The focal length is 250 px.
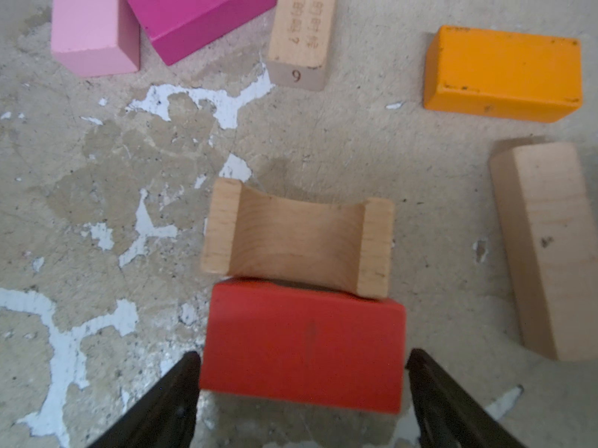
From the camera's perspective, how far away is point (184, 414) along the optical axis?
0.279ft

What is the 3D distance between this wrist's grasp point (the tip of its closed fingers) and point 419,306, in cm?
5.3

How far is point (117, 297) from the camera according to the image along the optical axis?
10.9cm

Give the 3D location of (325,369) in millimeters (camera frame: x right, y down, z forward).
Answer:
(8, 39, 72)

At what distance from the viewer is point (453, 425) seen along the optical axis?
7.0 centimetres

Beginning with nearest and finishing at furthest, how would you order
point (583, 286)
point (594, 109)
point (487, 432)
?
1. point (487, 432)
2. point (583, 286)
3. point (594, 109)

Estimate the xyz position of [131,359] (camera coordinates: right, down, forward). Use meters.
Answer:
(-0.069, 0.053, 0.106)

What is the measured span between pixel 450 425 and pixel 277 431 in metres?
0.064

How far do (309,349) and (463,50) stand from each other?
0.124 meters

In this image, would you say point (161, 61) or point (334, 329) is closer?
point (334, 329)

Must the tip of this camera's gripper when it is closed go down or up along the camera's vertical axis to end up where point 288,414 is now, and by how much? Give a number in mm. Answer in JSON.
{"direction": "down", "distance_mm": 21}

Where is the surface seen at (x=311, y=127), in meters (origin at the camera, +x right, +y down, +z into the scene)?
(0.006, -0.041, 0.115)

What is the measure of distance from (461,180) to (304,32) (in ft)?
0.295

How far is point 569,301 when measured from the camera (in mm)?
90

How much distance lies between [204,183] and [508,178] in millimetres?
128

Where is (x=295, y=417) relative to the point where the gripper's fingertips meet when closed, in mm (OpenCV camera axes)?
(-2, 22, 6)

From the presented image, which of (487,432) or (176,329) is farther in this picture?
(176,329)

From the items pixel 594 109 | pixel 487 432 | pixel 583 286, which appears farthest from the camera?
pixel 594 109

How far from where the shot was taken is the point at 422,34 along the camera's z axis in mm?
119

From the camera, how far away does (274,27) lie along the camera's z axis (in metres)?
0.106

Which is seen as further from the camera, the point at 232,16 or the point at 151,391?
the point at 232,16

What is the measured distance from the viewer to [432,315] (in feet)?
0.339

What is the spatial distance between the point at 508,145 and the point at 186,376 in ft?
0.514

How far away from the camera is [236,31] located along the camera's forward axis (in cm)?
12.2

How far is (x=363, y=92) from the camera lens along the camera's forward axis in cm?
11.6

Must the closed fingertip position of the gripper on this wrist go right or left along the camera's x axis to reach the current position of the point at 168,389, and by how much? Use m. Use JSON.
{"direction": "left", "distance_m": 0.040}
